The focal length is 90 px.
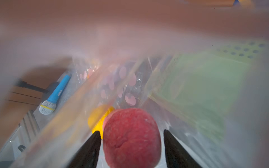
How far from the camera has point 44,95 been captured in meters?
0.460

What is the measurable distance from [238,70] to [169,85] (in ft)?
0.506

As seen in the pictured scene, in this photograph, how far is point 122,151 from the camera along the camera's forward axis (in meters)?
0.077

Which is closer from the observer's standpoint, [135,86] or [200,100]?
[200,100]

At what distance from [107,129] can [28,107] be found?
659mm

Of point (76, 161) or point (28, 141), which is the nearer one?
point (76, 161)

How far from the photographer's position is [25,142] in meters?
0.411

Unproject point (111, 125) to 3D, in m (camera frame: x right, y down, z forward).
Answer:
(-0.020, 0.038, 0.091)

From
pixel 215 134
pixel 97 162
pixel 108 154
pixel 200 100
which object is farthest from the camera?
pixel 97 162

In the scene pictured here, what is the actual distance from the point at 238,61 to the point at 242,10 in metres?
0.172

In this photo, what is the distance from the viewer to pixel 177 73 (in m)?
0.273

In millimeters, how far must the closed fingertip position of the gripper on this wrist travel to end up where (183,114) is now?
190

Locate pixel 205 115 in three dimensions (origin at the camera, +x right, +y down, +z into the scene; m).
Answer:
(0.169, 0.072, 0.216)

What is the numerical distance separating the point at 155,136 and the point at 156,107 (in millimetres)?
187

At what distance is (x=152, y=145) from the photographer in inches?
3.16

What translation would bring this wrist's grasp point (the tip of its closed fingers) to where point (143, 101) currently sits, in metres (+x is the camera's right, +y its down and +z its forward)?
(0.037, 0.002, 0.189)

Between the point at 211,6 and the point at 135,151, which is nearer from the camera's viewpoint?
the point at 135,151

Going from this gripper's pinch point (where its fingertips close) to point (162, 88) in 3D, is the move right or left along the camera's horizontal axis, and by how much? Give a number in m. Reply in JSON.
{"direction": "right", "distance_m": 0.089}

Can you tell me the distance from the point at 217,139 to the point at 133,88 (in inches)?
9.09

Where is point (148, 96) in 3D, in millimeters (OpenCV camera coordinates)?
(51, 41, 284)

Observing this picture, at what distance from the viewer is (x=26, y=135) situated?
0.428 metres

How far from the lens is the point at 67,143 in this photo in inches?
12.97

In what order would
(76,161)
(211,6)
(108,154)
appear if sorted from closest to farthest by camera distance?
(76,161)
(108,154)
(211,6)

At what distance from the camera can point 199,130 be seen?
8.31 inches

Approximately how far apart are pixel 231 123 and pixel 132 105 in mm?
226

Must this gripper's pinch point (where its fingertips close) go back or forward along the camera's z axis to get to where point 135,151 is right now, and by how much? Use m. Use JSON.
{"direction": "back", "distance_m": 0.019}

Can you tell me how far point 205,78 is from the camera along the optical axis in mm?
243
